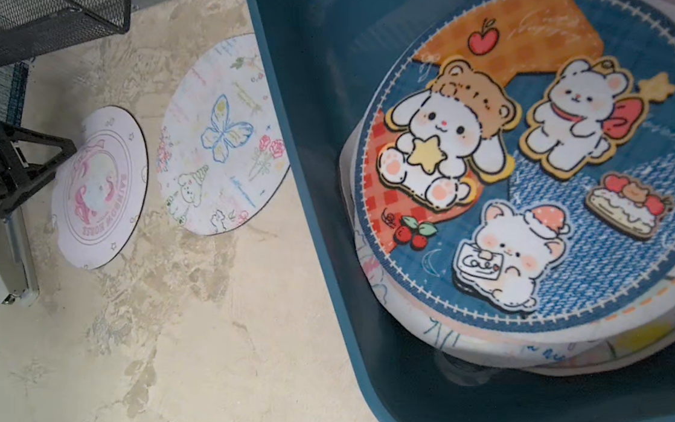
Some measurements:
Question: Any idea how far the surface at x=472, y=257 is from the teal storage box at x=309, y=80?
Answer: My estimate is 17.9 cm.

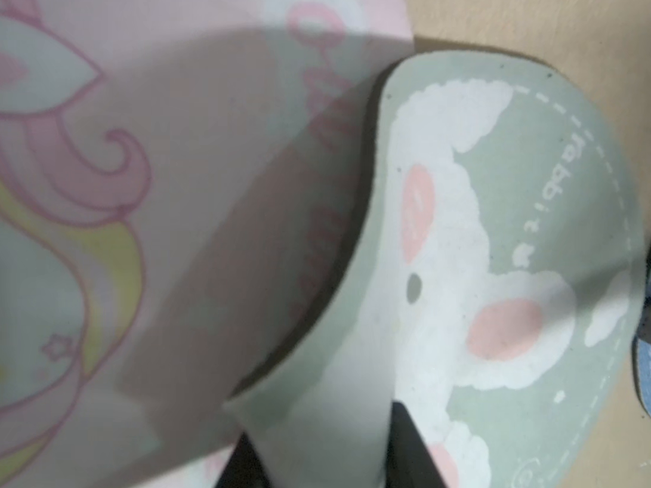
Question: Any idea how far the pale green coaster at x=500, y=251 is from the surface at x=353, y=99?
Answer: My estimate is 6.1 cm.

